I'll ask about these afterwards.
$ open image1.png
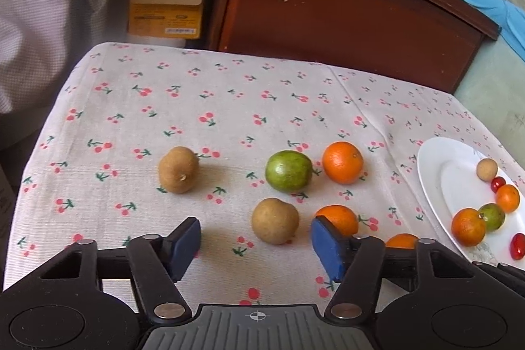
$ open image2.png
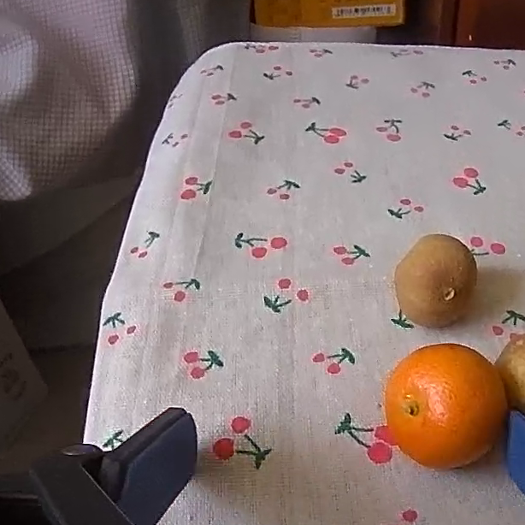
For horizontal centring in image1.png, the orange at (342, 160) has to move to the left.
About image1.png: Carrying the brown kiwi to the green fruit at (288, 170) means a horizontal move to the right in the frame.
